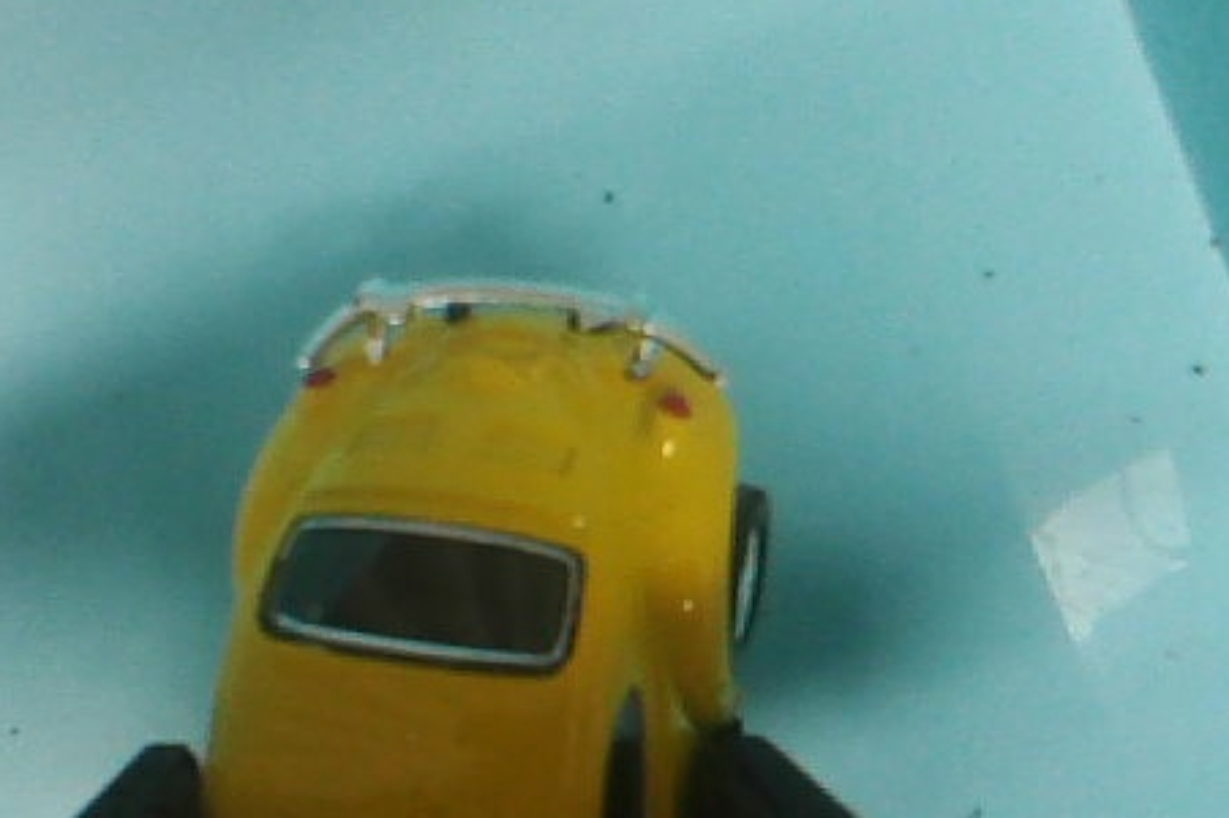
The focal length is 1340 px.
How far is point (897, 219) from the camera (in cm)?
16.4
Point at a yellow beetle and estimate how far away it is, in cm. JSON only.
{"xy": [500, 563], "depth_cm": 10.3}
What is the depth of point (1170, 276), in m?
0.166
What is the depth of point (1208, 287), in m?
0.166
